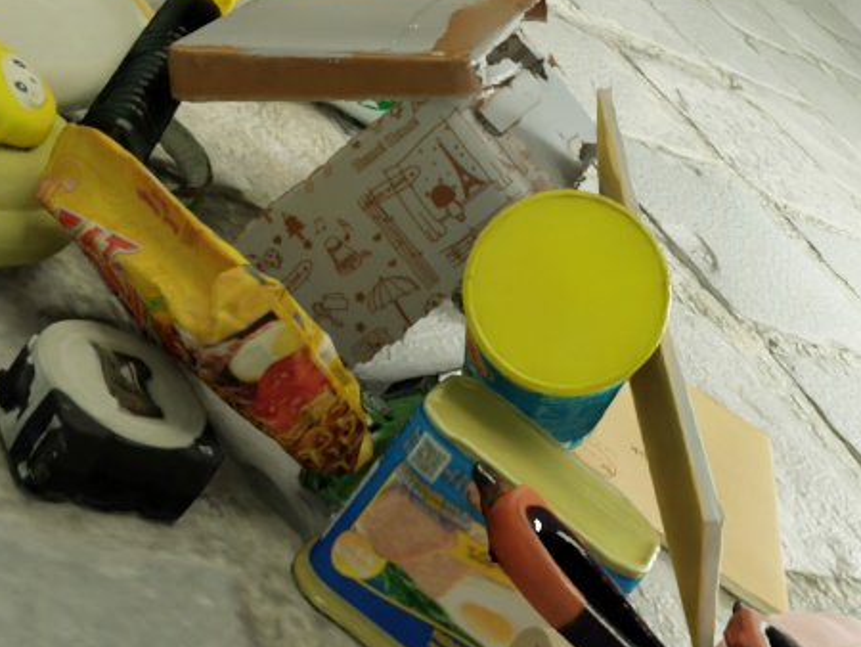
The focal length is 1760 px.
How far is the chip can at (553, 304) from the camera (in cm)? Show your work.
Edges: (567, 190), (567, 447)
Real size across the line of sight ≈ 10.2 cm
Size in the image = 447 - 190 = 257 px
Depth = focal length · real size / size in the image = 1760 · 10.2 / 257 = 69.9 cm
